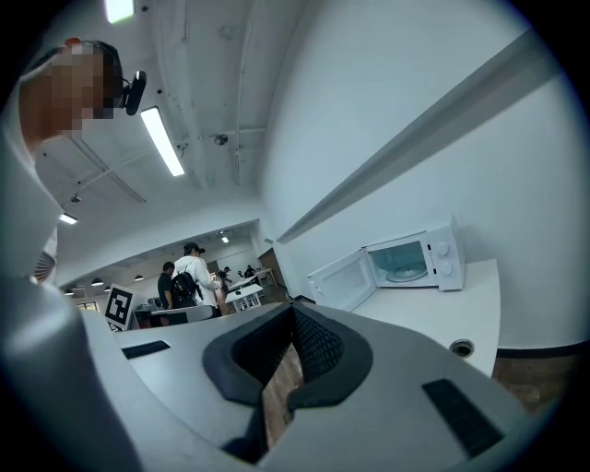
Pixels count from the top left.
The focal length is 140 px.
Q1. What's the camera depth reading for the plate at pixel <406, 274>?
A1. Approx. 23.7 inches

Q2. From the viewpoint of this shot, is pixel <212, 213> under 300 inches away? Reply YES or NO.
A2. YES

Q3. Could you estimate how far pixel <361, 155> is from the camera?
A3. Approx. 30.0 inches

